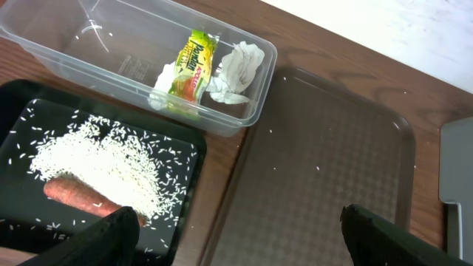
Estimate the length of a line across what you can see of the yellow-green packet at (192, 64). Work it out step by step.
Physical span ~ 5.3 cm
Edges: (176, 59), (211, 71)
Apparent span = sqrt((211 - 176)**2 + (71 - 59)**2) = 37 px
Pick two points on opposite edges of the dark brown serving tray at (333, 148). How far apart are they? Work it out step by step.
Physical span ~ 30.7 cm
Edges: (237, 162), (409, 223)
Apparent span = sqrt((409 - 237)**2 + (223 - 162)**2) = 182 px
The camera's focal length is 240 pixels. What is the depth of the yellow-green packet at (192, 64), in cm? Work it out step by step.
Depth = focal length * physical span / apparent span = 240 * 5.3 / 37 = 34.4 cm
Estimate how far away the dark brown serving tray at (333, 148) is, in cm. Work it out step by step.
Depth = focal length * physical span / apparent span = 240 * 30.7 / 182 = 40.5 cm
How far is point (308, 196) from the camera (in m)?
0.381
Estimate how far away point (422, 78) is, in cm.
51.3
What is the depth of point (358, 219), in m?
0.083
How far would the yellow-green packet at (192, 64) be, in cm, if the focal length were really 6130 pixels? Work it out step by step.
Depth = focal length * physical span / apparent span = 6130 * 5.3 / 37 = 878.1 cm
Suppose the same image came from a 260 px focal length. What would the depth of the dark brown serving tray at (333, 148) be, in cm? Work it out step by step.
Depth = focal length * physical span / apparent span = 260 * 30.7 / 182 = 43.9 cm
